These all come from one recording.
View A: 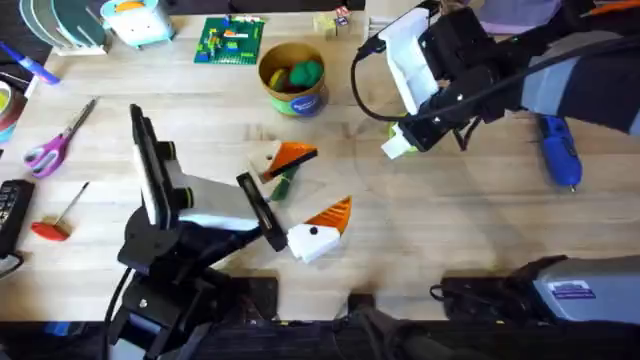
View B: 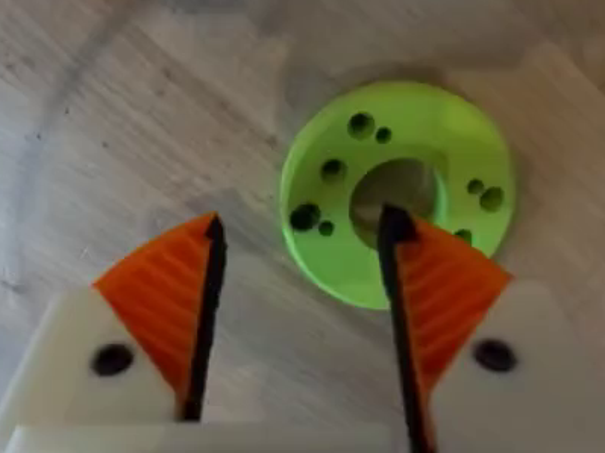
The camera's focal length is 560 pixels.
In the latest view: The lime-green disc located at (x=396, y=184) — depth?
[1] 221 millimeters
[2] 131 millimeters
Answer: [1]
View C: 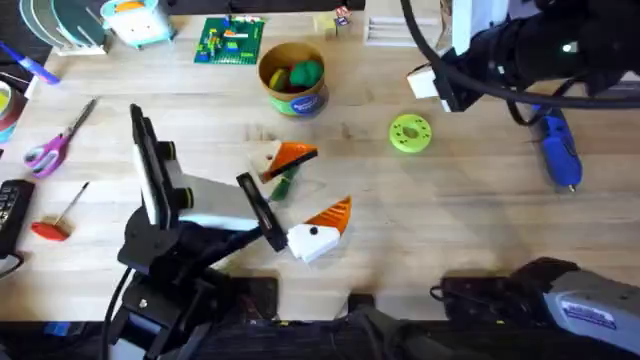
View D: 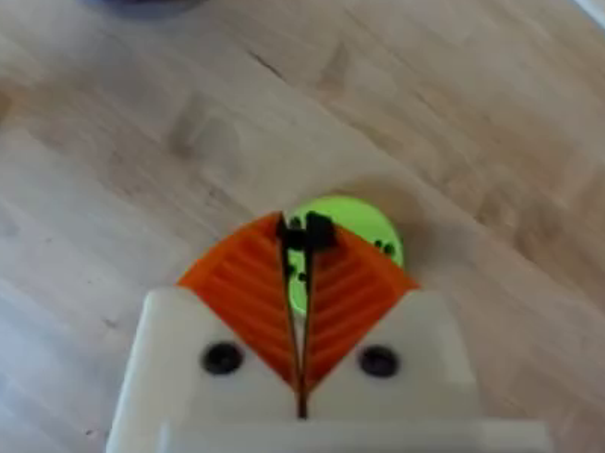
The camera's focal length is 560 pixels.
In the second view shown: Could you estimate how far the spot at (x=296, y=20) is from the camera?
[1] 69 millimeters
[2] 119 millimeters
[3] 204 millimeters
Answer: [3]
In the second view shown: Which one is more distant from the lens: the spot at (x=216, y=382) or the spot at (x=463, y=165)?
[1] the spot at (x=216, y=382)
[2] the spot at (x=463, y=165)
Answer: [1]
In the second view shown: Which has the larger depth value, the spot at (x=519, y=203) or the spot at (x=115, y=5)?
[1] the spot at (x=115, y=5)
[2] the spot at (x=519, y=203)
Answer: [2]
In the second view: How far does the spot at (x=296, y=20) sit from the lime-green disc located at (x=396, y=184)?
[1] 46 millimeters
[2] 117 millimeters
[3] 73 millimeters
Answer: [3]
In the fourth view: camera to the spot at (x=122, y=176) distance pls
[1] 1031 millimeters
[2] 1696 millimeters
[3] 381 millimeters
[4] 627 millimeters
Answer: [3]
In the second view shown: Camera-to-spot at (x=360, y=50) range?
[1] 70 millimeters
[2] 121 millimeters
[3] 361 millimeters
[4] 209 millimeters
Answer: [4]
